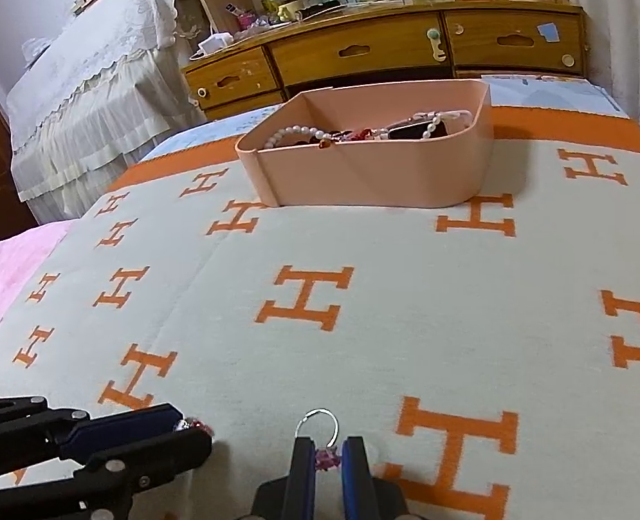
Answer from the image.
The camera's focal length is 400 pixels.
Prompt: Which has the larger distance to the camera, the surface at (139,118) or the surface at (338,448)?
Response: surface at (139,118)

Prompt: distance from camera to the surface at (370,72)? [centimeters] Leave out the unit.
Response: 98.3

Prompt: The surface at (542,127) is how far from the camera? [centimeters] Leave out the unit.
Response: 28.5

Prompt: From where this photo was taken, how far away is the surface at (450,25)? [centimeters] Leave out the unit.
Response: 80.8

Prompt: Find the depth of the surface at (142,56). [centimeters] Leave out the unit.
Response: 119.4

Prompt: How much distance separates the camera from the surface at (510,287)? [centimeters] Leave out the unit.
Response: 16.9

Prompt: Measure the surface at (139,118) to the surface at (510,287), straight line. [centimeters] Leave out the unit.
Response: 140.9

